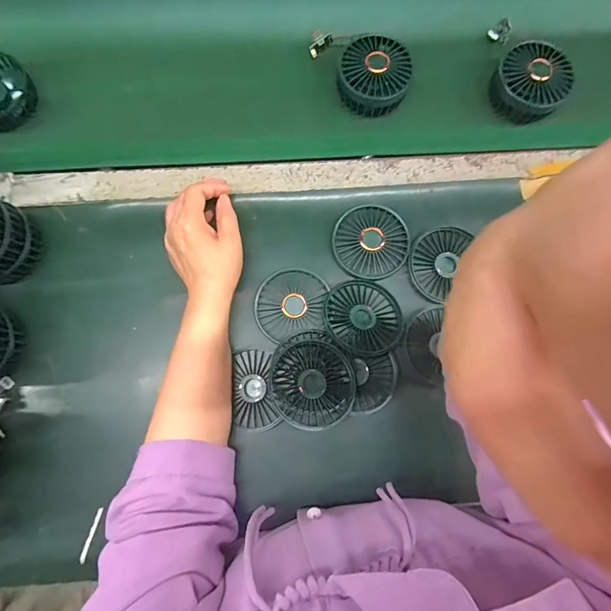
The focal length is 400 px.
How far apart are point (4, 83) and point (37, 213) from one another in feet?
0.551

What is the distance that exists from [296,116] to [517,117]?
14.44 inches

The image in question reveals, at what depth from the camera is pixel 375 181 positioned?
18.34 inches

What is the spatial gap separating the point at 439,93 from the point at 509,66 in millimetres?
97

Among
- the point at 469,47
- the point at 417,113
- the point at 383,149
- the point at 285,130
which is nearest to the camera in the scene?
the point at 469,47

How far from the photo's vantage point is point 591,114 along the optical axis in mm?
534

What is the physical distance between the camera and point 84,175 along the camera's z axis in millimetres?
464

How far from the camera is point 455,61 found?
0.507 metres

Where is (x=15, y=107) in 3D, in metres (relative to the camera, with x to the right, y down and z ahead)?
(-0.338, -0.230, 0.463)

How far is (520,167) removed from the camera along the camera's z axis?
474 mm

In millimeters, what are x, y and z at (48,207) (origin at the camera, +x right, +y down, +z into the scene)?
(-290, -110, 446)

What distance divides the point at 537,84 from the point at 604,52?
0.123 metres

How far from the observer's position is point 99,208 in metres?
0.455

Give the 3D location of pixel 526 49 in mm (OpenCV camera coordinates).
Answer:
(247, -286, 453)

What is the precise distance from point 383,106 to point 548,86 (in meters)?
0.187

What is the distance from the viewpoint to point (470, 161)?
473mm

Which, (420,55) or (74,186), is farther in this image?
(420,55)

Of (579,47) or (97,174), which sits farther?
(579,47)

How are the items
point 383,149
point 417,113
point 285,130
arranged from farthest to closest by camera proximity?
1. point 285,130
2. point 383,149
3. point 417,113

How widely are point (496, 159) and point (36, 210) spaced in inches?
20.76

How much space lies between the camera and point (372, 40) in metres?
0.465

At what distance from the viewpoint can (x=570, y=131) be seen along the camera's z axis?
556mm

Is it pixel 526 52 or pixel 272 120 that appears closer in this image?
pixel 526 52
